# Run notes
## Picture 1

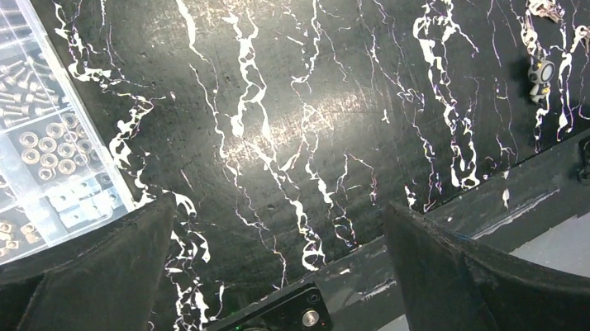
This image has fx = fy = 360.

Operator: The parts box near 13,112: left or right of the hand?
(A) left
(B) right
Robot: A
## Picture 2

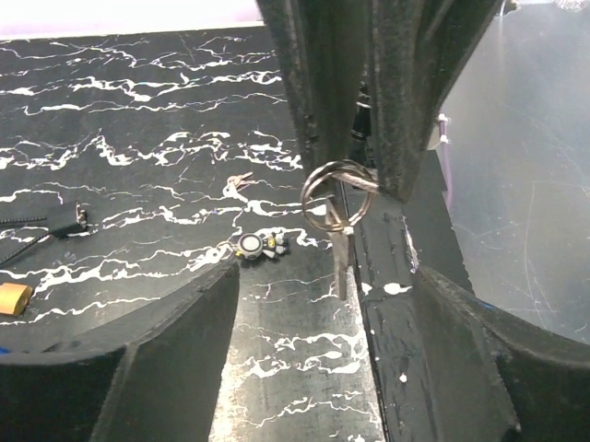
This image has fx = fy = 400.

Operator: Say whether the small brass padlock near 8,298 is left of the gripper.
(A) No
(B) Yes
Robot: B
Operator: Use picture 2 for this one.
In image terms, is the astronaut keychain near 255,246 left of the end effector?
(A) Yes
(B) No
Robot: A
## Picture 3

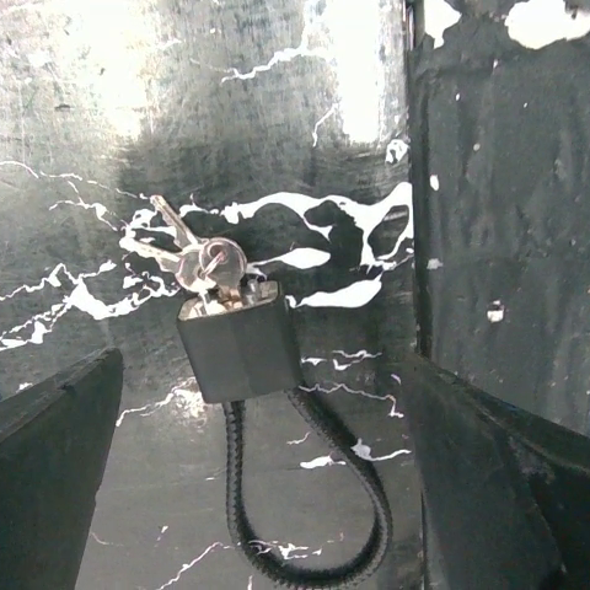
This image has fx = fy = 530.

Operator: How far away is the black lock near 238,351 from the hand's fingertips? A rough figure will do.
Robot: 0.02 m
